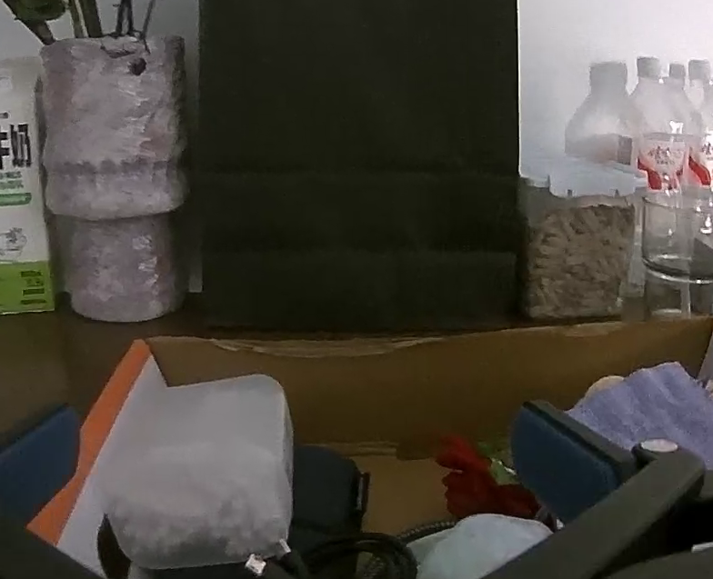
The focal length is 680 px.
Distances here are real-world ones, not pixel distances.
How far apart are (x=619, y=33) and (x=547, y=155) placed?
0.147 metres

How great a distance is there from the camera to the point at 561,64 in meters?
0.616

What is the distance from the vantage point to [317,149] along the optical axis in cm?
52.4

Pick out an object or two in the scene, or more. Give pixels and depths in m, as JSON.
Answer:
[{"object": "white plastic-wrapped packet", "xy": [203, 477], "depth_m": 0.241}, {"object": "milk carton", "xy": [7, 186], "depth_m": 0.543}, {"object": "black paper bag", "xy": [357, 123], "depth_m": 0.518}]

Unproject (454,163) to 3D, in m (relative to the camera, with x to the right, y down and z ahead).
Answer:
(0.077, -0.098, 0.524)

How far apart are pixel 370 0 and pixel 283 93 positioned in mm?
101

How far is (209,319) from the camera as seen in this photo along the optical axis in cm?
56.2

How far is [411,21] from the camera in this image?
497mm

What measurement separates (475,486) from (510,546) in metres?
0.082

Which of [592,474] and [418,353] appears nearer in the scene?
[592,474]

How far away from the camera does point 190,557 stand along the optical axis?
0.236 meters

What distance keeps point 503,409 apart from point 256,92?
1.015 feet

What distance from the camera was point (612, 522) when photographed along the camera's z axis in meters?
0.078

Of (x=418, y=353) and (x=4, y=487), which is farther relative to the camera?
(x=418, y=353)

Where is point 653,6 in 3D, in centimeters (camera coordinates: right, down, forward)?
(30.6, -27.7, 59.7)

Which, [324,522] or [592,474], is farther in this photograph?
[324,522]

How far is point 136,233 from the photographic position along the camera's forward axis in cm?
55.3

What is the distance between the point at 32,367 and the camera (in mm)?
472
